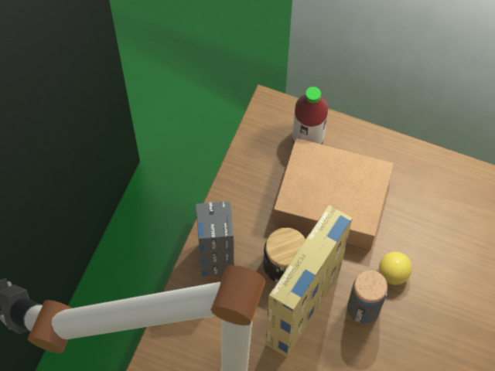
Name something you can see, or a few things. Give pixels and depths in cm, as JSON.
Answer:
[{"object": "jar", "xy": [367, 297], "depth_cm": 196.2}, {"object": "ball", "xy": [395, 267], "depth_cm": 206.3}]

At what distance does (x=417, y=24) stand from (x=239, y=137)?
484mm

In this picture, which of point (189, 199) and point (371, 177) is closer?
point (371, 177)

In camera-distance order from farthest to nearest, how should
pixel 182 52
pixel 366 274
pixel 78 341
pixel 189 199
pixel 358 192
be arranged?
1. pixel 182 52
2. pixel 189 199
3. pixel 78 341
4. pixel 358 192
5. pixel 366 274

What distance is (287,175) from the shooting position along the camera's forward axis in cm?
214.4

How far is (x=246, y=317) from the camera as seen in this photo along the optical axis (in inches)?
52.05

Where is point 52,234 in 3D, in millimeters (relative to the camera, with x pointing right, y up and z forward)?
(-464, -117, 2453)

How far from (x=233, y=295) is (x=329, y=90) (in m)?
1.469

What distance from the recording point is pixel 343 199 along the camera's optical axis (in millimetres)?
2120

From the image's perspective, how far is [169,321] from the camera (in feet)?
4.605

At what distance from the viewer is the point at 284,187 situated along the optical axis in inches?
83.90

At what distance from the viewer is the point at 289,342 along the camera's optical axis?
1962 millimetres

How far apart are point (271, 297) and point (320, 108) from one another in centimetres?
48.6

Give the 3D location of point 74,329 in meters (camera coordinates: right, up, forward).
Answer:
(-0.249, -0.208, 1.485)

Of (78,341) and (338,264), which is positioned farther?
(78,341)

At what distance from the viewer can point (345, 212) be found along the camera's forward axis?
2.107 metres

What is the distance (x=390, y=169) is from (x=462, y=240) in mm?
213

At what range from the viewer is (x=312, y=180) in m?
2.138
